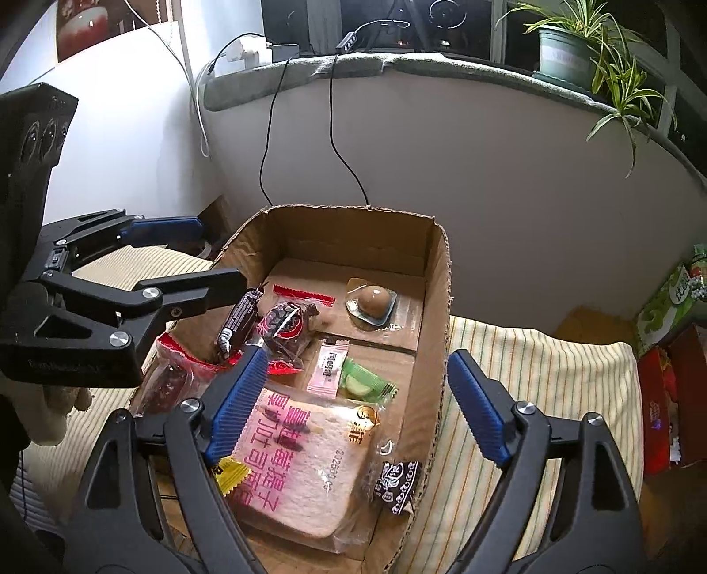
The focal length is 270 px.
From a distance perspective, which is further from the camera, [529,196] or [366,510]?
[529,196]

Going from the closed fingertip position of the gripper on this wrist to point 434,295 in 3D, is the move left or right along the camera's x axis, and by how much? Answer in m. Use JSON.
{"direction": "right", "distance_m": 0.057}

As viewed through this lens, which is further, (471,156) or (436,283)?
(471,156)

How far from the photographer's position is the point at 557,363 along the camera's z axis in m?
0.172

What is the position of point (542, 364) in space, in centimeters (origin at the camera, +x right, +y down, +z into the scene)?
(15.3, 7.0, 17.6)

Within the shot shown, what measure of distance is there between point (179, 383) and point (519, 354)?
24.5 cm

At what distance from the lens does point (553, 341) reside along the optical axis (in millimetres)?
194

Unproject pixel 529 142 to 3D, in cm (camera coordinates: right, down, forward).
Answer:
(27.2, -21.3, 32.3)

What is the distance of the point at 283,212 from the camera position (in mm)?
244

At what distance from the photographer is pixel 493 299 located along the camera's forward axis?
0.584 m

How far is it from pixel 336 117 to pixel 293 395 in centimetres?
43.7

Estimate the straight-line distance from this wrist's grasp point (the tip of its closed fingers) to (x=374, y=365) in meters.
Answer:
0.073

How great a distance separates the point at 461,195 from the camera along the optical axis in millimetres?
440

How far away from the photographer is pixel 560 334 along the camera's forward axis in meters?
0.566

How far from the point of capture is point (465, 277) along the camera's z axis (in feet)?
1.872

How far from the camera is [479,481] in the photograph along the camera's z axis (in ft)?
0.426

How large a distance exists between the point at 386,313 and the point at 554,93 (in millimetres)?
403

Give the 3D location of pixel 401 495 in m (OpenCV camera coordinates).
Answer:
(0.021, 0.100, 0.095)

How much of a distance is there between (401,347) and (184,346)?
16.4 centimetres

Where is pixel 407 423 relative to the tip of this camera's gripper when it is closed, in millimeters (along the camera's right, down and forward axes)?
(32, 55, 23)

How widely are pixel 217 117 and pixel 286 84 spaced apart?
209mm

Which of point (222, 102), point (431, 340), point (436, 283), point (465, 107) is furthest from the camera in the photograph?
point (222, 102)

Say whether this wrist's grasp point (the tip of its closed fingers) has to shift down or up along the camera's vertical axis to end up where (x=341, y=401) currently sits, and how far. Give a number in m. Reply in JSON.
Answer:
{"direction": "down", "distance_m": 0.033}

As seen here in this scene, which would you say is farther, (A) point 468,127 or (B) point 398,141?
(B) point 398,141

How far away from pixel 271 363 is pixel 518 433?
0.155 meters

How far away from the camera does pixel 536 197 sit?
0.379 m

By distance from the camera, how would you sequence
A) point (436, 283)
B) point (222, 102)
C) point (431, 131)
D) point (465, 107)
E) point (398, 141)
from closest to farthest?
1. point (436, 283)
2. point (465, 107)
3. point (431, 131)
4. point (398, 141)
5. point (222, 102)
